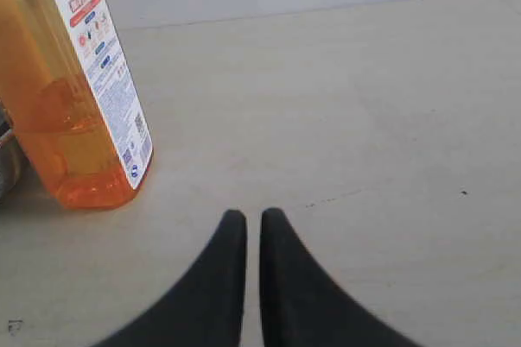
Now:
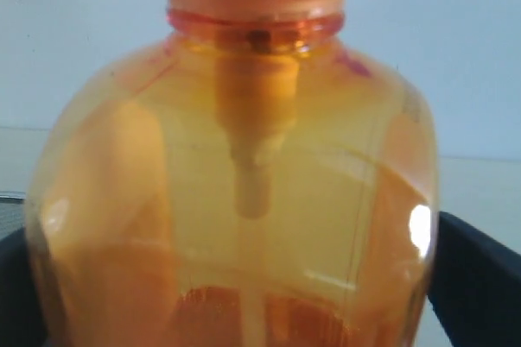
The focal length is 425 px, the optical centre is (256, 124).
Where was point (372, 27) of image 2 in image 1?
out of view
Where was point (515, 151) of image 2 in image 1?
[324, 3]
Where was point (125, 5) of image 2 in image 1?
out of view
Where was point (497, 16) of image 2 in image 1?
out of view
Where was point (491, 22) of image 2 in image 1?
out of view
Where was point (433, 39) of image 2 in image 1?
out of view
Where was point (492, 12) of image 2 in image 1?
out of view
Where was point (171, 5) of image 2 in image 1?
out of view
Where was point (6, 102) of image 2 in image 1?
out of view
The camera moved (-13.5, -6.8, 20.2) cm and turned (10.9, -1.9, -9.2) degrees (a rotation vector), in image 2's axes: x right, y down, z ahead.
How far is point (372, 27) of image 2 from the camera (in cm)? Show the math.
In image 1: out of view, so can't triangulate
Depth ≈ 40.8 cm
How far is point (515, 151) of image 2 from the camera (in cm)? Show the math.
In image 1: (324, 3)
Lens distortion: small
With the camera's turn undone = (324, 3) rotated by (-10.9, 1.9, 9.2) degrees = (348, 99)
Shift in x = 348 - 515 = -167 px
Pixels from centre = 348 - 256 = 92 px
Depth = (focal length * move right - pixels from centre * move ahead) / shift = (425 * (-13.5) - 92 * 20.2) / (-167) = (-5737.5 - 1858.4) / (-167) = -7595.9 / (-167) = 45.5 cm
